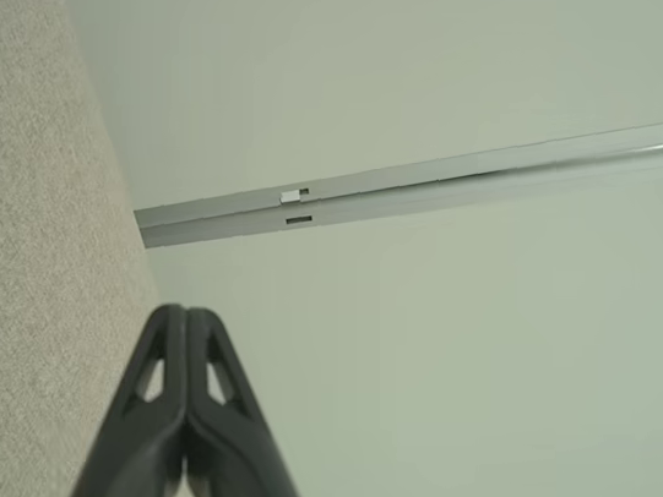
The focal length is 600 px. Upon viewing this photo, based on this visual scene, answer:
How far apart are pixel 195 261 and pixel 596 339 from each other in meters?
0.610

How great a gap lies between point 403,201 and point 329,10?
0.272m

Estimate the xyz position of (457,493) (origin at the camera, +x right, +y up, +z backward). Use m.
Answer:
(0.234, -0.464, -1.194)

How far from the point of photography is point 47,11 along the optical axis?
33.1 centimetres

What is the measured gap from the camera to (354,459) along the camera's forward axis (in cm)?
112.4

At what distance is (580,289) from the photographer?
3.166ft

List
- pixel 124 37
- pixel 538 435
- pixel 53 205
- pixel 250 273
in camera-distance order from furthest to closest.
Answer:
pixel 538 435, pixel 250 273, pixel 124 37, pixel 53 205

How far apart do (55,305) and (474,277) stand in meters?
0.745

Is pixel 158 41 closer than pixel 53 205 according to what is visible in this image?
No

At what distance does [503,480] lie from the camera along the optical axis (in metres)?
1.181

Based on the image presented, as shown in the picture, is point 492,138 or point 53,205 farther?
point 492,138

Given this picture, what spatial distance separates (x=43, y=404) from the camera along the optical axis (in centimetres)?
24.6

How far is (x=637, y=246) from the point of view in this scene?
0.933 metres

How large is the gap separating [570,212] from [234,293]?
460 millimetres

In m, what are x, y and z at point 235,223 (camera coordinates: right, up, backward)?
(-0.132, 0.036, -0.854)

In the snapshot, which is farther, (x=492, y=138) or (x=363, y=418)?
(x=363, y=418)

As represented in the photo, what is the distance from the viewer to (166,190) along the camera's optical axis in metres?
0.810

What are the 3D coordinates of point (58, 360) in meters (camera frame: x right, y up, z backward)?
(-0.129, -0.054, -0.267)

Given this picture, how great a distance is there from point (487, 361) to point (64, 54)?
842mm

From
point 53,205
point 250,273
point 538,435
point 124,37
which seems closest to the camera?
point 53,205

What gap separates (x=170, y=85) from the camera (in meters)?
0.729

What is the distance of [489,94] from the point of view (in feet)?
2.593
